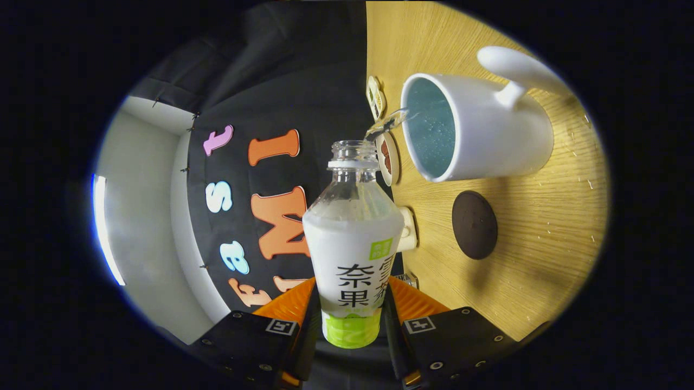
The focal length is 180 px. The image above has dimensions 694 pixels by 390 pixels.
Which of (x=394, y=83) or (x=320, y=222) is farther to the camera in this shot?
(x=394, y=83)

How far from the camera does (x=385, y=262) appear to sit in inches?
3.66

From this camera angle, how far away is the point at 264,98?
0.770m

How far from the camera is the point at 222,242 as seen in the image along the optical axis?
0.813 m

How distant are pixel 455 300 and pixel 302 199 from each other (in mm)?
675

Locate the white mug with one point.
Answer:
[477,130]

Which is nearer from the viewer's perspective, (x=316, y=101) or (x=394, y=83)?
(x=394, y=83)

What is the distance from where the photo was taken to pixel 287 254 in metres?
0.756

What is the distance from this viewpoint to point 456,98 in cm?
5.2

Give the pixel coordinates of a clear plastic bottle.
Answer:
[351, 244]

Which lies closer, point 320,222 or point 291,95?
point 320,222

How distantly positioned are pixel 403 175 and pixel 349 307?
0.440 metres

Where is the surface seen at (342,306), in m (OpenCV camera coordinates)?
(-0.006, 0.080, 0.099)

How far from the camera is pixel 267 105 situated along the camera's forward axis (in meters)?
0.769

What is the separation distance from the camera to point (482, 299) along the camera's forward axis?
14.4 cm

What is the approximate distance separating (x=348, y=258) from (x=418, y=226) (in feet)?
1.191

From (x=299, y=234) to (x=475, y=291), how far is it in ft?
2.283

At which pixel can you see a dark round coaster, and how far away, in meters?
[474,223], 0.181 meters

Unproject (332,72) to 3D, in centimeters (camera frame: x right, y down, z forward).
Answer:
(-11.0, -82.2, 72.6)

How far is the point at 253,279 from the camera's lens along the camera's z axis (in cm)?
79.2

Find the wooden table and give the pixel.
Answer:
(543, 244)
